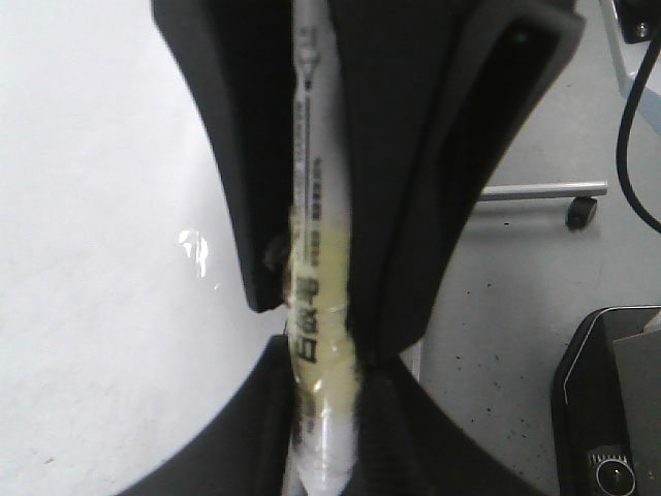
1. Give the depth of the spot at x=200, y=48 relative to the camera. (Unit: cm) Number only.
7.9
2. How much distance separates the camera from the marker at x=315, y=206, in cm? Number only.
8.4
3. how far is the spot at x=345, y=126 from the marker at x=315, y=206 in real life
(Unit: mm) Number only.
14
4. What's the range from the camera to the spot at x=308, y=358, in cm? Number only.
9.4
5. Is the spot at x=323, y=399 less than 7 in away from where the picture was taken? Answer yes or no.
Yes
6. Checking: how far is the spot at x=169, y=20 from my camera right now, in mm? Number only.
80
